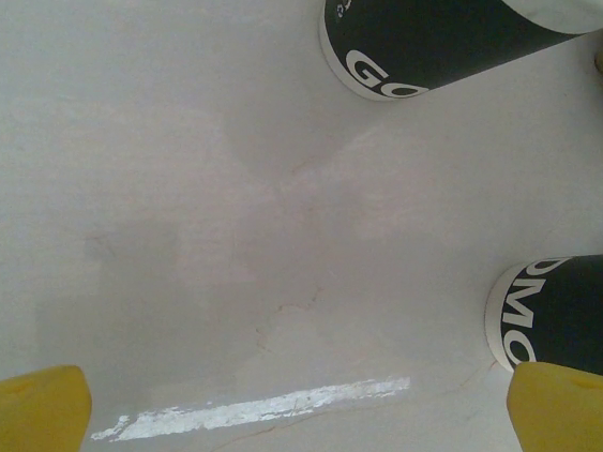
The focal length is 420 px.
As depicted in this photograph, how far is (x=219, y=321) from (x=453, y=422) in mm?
129

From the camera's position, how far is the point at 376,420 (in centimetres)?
19.3

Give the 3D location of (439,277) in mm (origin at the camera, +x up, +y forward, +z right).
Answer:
(-26, 208, 68)

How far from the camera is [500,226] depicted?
223 mm

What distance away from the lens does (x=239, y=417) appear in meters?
0.17

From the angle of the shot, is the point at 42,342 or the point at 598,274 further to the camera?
the point at 598,274

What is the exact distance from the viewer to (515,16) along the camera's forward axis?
110 mm

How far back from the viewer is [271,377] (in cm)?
17.6

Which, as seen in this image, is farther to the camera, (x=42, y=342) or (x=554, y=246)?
(x=554, y=246)

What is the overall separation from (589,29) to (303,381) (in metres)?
0.16

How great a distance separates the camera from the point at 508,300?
20.5cm

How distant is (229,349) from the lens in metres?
0.17

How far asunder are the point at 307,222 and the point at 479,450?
14.7 cm

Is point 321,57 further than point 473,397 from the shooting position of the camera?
No

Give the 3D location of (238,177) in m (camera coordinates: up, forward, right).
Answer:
(0.020, 0.174, -0.026)

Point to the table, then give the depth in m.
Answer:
[139, 133], 0.161 m

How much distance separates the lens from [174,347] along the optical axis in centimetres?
16.2

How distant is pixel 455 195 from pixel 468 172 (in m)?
0.01
